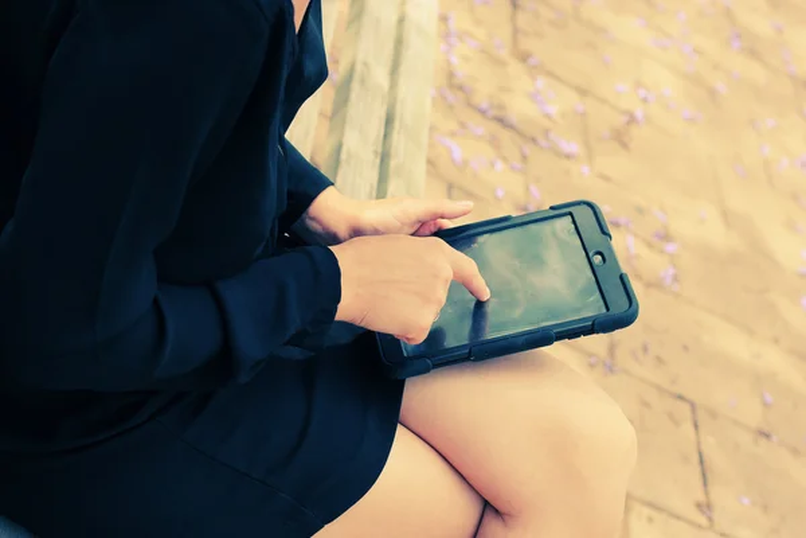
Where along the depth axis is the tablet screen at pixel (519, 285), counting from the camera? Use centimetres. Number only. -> 92
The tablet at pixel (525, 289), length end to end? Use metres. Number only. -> 0.20
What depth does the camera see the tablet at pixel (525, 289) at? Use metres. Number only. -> 0.92
